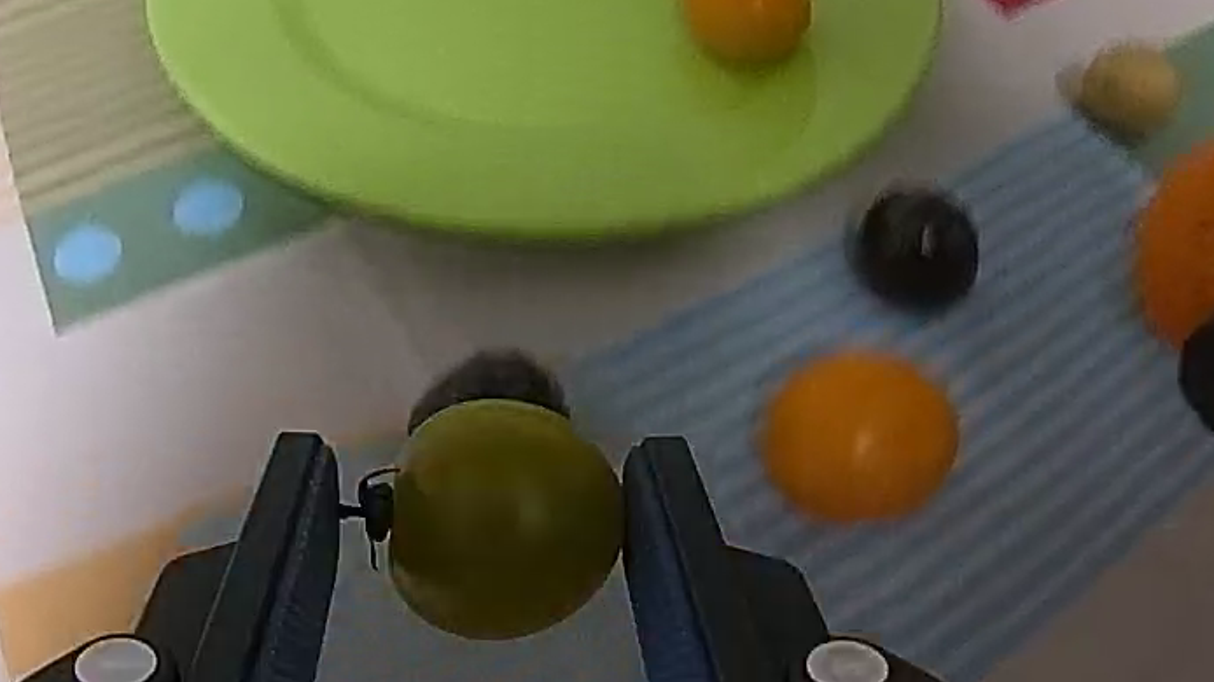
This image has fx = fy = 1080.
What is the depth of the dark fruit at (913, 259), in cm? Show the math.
True size ≈ 2.6 cm
Edges: (913, 187), (913, 312)
Size in the image = 312 − 187 = 125 px
Distance from the camera = focal length × true size / size in the image = 1080 × 2.6 / 125 = 22.5 cm
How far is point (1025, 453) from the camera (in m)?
0.20
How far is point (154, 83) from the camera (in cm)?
27.7
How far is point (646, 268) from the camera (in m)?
0.23
